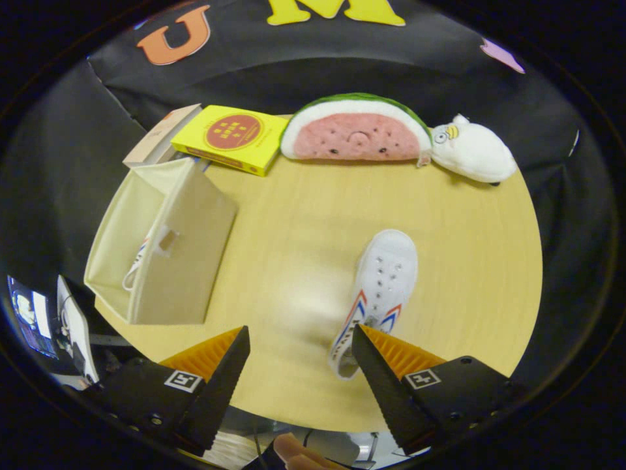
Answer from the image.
How far do you reckon pixel 368,128 is from the counter at 469,228? A rough figure will do. -> About 0.27 m
Find out if pixel 368,128 is farther than 0.19 m from the camera
Write 1 for yes and 0 for no. -> 1
how about the storage box at 188,248, is it farther than 0.19 m from the camera
Write 1 for yes and 0 for no. -> 1
Depth estimate for the counter at 469,228, please. A rough figure will do. -> About 0.30 m
What is the depth value of pixel 205,151? A rough figure will do. -> About 0.38 m
Estimate how far from the lens pixel 437,316 is. A rough figure will do. -> About 0.25 m
Report the depth difference of pixel 235,121 with respect to pixel 466,175. A rough figure will do. -> About 0.09 m
What's the camera depth reading for pixel 338,106? A rough figure will do. -> About 0.29 m
